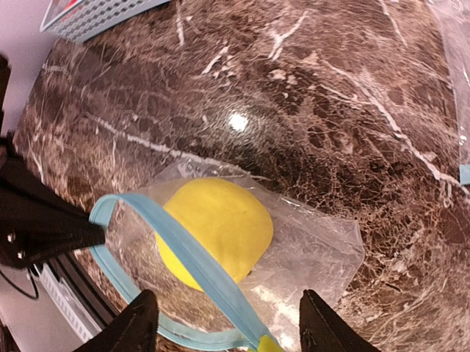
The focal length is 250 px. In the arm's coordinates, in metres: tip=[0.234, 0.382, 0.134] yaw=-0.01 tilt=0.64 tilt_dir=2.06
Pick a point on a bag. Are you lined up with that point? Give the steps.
Bag: at (313, 252)
Going straight down, the gripper lands at: (235, 297)
Offset right in the image ≈ 0.031 m
Offset up in the image ≈ -0.001 m
Image right, in the arm's axes = (cos(yaw), sin(yaw)) = (cos(-0.01), sin(-0.01)) = (1.000, -0.010)
Image up, in the arm's axes = (-sin(yaw), cos(yaw)) = (0.010, 1.000)
Move = offset right * image right + offset up * image up = 0.031 * (1.000, -0.010) + (-0.001) * (0.010, 1.000) = (0.031, -0.001) m
Goal = tip + move = (0.234, 0.382) + (0.031, -0.001) = (0.265, 0.381) m
Length of the move = sqrt(0.031^2 + (-0.001)^2) = 0.031 m
Lined up (within 0.02 m)? 0.031 >= 0.02, so no
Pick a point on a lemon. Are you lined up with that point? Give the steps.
Lemon: at (222, 215)
Going straight down, the gripper lands at: (235, 297)
Offset right in the image ≈ -0.018 m
Offset up in the image ≈ 0.035 m
Image right, in the arm's axes = (cos(yaw), sin(yaw)) = (cos(-0.01), sin(-0.01)) = (1.000, -0.010)
Image up, in the arm's axes = (-sin(yaw), cos(yaw)) = (0.010, 1.000)
Move = offset right * image right + offset up * image up = -0.018 * (1.000, -0.010) + 0.035 * (0.010, 1.000) = (-0.018, 0.035) m
Goal = tip + move = (0.234, 0.382) + (-0.018, 0.035) = (0.216, 0.417) m
Length of the move = sqrt((-0.018)^2 + 0.035^2) = 0.039 m
Lined up (within 0.02 m)? 0.039 >= 0.02, so no
